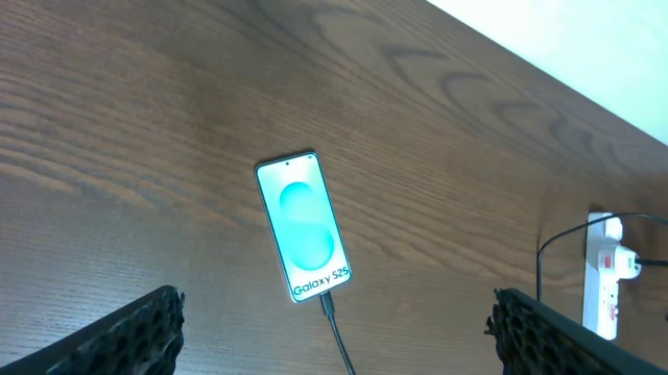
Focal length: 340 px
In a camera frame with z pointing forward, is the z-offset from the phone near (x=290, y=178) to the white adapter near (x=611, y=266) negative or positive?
positive
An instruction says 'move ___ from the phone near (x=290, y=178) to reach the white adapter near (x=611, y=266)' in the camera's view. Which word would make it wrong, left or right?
left
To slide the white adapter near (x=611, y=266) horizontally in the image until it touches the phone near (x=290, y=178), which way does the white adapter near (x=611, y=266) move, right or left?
left
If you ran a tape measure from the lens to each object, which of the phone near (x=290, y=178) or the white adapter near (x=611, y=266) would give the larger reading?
the white adapter
